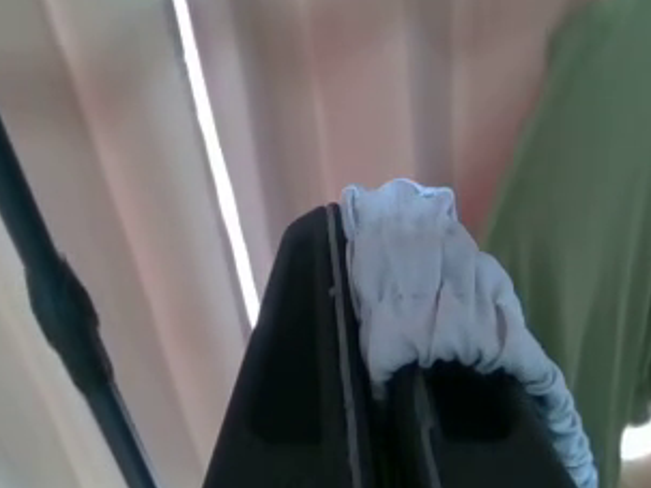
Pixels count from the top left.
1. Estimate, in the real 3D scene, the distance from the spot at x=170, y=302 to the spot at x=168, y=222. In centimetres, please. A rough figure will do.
Around 10 cm, point to point.
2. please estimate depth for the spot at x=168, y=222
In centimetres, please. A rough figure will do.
66 cm.
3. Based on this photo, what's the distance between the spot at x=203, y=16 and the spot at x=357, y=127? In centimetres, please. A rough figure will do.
It's about 17 cm.
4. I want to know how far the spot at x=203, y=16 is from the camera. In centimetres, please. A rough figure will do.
Depth: 54 cm.
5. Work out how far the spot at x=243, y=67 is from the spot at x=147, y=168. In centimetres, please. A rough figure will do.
About 13 cm.
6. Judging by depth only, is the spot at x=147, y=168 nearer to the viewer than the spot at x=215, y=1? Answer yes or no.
No.
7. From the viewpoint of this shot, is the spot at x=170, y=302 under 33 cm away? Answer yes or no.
No.
